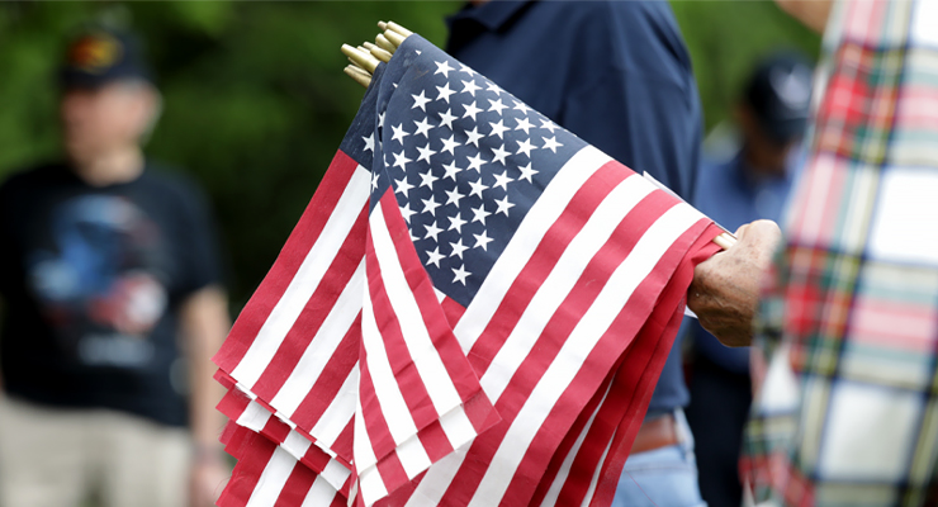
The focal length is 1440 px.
From the viewpoint of this photo, the black baseball cap at (103, 58) is 2.87 m away.
